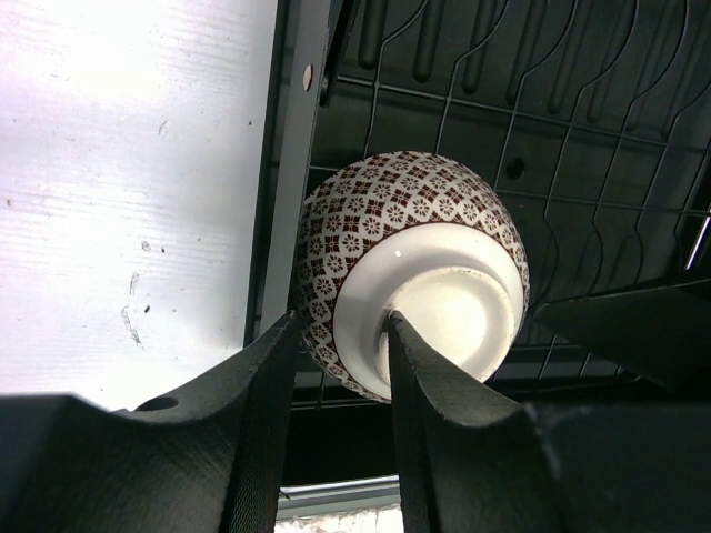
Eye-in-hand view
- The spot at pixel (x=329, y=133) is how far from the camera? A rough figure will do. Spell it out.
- twenty-two centimetres
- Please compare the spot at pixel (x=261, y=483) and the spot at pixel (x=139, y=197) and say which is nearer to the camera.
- the spot at pixel (x=261, y=483)
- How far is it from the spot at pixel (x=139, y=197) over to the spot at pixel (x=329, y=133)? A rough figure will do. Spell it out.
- ten centimetres
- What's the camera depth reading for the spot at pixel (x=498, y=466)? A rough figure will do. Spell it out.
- four centimetres
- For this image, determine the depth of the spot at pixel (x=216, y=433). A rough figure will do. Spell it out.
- seven centimetres
